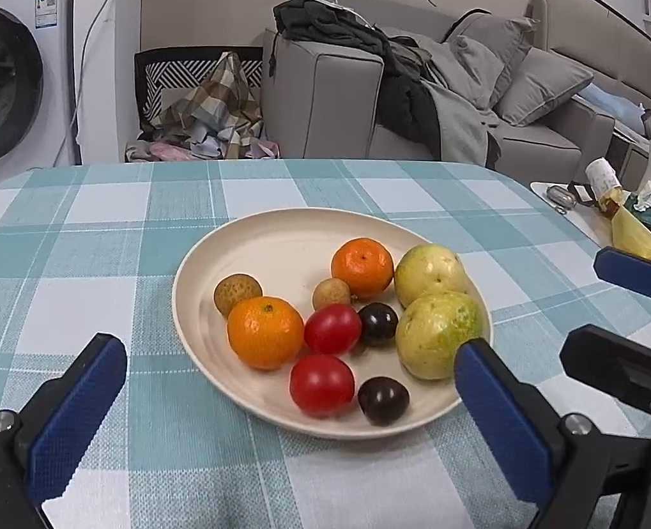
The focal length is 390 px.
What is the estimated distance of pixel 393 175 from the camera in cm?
46.4

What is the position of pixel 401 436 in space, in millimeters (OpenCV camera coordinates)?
(41, 91, 191)

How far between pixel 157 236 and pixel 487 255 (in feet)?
0.958

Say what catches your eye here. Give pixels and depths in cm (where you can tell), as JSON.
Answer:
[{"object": "yellow bag", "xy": [638, 226]}, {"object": "sofa", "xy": [398, 145], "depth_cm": 102.9}, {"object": "round table", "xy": [45, 271], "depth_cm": 23.6}, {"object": "cream plate", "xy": [273, 239], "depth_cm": 29.7}]

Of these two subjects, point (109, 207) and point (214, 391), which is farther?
point (109, 207)

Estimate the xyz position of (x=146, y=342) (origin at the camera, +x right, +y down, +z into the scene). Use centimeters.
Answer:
(-10.4, 4.8, 21.2)

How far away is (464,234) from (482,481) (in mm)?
253

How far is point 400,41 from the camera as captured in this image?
1208 millimetres

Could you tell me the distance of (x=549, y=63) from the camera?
1.212 m

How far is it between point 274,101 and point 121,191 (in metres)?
1.023

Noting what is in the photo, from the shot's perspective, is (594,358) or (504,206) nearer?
(594,358)

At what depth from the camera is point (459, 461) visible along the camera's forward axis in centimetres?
18.0

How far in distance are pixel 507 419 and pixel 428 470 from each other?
11.7 centimetres

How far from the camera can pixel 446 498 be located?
6.42 inches

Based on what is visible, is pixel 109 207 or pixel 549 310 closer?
pixel 549 310

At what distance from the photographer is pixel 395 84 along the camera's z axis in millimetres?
942

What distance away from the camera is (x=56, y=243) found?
0.860 ft

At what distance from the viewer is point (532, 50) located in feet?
4.077
